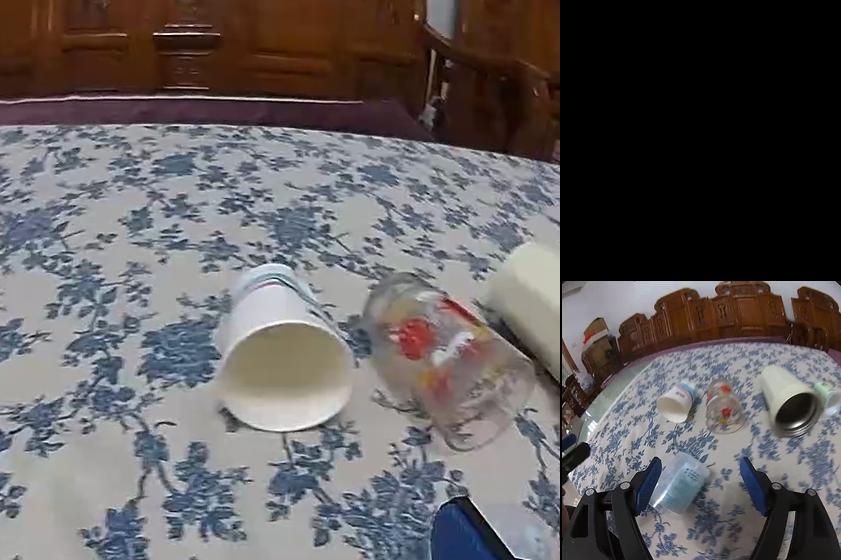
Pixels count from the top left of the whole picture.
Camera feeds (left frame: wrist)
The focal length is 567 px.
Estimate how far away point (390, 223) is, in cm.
51.6
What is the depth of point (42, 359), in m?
0.341
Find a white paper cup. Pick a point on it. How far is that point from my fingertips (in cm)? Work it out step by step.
Where the fingertips would meet: pixel (203, 493), depth ≈ 13.1 cm
White paper cup: pixel (277, 356), depth ≈ 28.6 cm
Forward = object depth - fingertip depth = 28.6 - 13.1 = 15.5 cm
Right of the fingertips ≈ 3.7 cm
Down from the fingertips ≈ -3.0 cm
Distance = √(forward² + right² + down²) = √(15.5² + 3.7² + (-3.0)²) = 16.2 cm
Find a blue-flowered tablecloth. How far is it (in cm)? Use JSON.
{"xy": [39, 366], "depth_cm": 33.6}
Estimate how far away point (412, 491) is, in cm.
27.5
